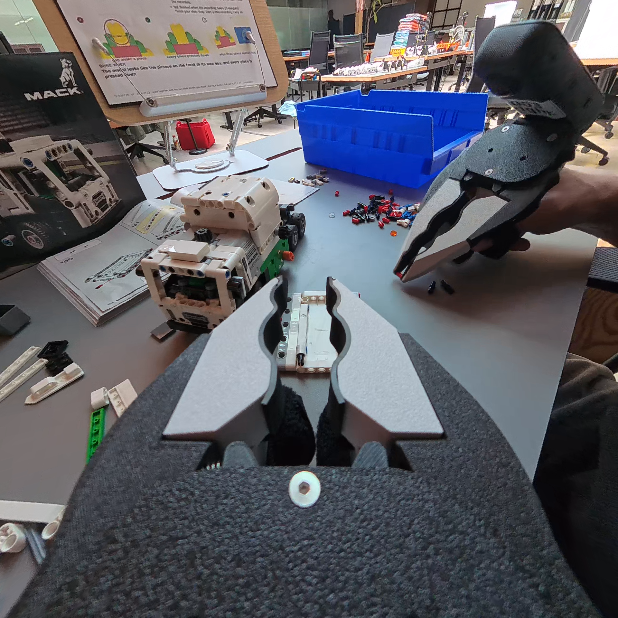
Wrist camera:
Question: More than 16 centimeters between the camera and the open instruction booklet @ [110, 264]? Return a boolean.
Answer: True

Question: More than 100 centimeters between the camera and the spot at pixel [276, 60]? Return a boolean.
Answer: False

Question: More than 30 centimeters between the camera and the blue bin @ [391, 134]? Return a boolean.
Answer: True

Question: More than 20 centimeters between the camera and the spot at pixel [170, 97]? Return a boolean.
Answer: True

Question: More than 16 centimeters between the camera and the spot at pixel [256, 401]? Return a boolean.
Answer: False

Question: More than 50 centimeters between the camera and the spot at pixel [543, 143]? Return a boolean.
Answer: False

